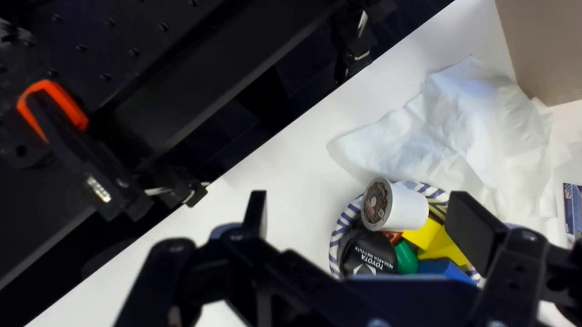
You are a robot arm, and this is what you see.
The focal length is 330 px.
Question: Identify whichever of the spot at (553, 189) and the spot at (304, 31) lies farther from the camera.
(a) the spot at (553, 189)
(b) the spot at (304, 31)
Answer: (a) the spot at (553, 189)

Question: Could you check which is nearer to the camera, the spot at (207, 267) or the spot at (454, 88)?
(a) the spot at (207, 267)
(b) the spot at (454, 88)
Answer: (a) the spot at (207, 267)

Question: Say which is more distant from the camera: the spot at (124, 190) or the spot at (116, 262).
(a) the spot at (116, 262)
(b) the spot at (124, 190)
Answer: (a) the spot at (116, 262)

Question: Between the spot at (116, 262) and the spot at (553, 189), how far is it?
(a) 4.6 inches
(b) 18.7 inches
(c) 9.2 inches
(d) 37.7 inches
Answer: (b) 18.7 inches

